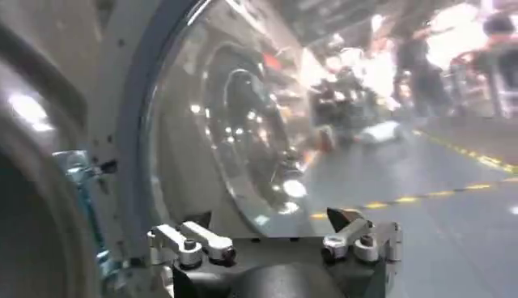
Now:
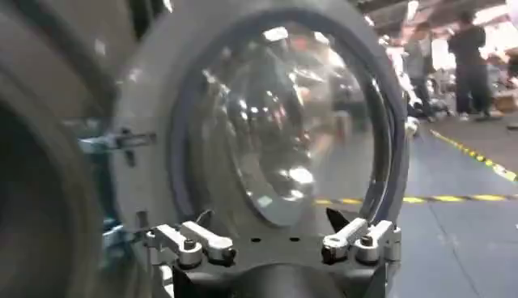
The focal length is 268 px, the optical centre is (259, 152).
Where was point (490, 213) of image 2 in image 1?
[483, 201]
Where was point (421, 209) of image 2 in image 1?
[417, 207]
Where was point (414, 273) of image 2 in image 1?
[421, 270]
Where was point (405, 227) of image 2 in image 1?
[405, 226]
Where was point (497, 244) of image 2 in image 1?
[494, 230]
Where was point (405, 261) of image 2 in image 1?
[410, 261]
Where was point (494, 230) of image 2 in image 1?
[489, 217]
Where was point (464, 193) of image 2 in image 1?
[455, 185]
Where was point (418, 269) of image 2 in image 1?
[424, 266]
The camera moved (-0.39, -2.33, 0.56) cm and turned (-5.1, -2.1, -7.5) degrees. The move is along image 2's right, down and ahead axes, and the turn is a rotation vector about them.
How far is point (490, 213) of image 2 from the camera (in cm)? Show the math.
Match in image 1: (483, 201)
Lens distortion: small
Without the rotation = (483, 201) rotated by (5.1, 2.1, 7.5) degrees = (489, 208)
Shift in y = 208 - 213 = -5 px, too small to triangulate
Depth by eye: about 128.4 cm
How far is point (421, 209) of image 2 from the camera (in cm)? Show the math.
Match in image 1: (417, 207)
Lens distortion: small
Without the rotation = (417, 207) rotated by (5.1, 2.1, 7.5) degrees = (420, 204)
Shift in y = 204 - 209 = -5 px, too small to triangulate
Depth by eye: about 147.3 cm
